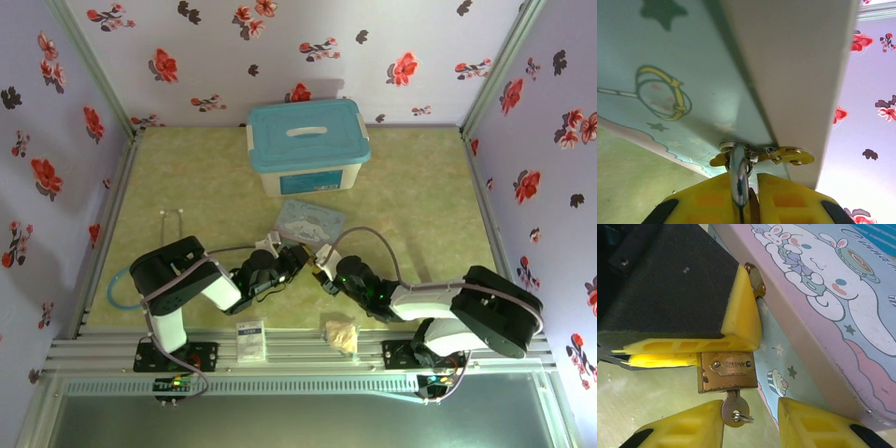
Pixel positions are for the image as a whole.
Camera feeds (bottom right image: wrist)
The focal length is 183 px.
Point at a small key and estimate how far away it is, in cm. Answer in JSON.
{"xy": [735, 408], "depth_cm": 8.4}
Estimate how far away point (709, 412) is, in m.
0.075
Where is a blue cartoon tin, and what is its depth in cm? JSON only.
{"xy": [821, 280], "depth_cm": 9.7}
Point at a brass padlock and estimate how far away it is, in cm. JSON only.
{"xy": [728, 371], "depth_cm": 8.0}
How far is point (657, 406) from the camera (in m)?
0.127
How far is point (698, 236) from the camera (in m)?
0.069
